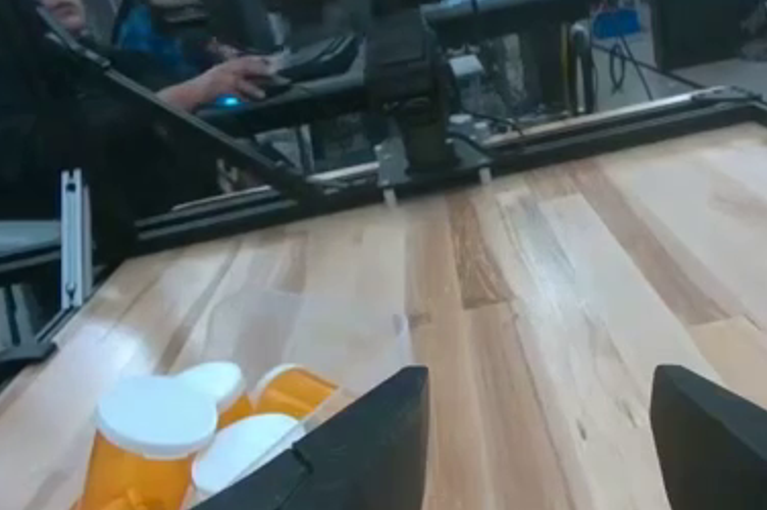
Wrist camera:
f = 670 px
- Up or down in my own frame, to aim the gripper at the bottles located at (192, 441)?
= down
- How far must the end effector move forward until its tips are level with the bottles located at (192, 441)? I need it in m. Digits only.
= 0.128
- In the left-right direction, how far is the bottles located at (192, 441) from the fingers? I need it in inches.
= 5.0 left
